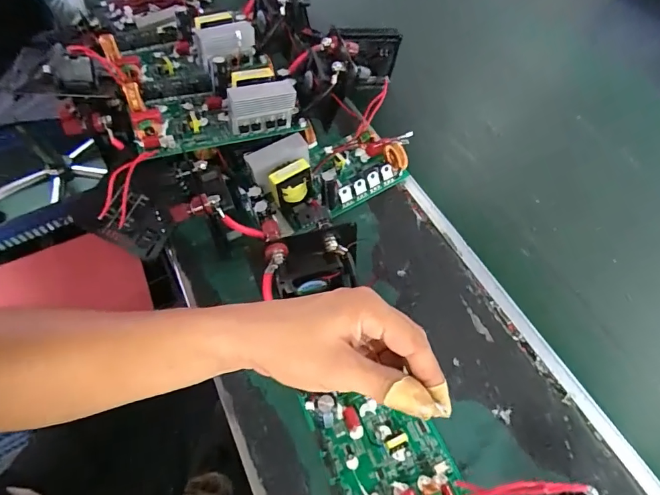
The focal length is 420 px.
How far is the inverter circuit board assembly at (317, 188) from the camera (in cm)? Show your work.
Edge pixels: (244, 161), (408, 157)
Physical size ~ 19.0 cm
Apparent size = sqrt((408 - 244)**2 + (161 - 157)**2) = 164 px
Depth = focal length * physical size / apparent size = 420 * 19.0 / 164 = 48.7 cm
